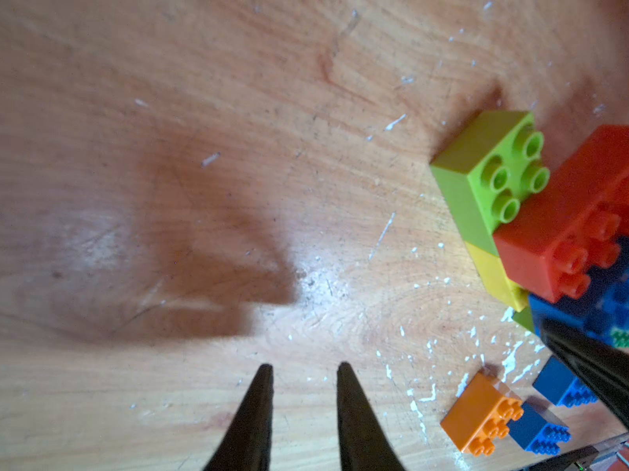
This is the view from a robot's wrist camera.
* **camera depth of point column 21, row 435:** 8.7 centimeters.
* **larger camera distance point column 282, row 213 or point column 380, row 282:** Point column 380, row 282.
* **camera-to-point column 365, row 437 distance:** 6.6 centimeters.
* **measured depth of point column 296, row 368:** 12.6 centimeters.
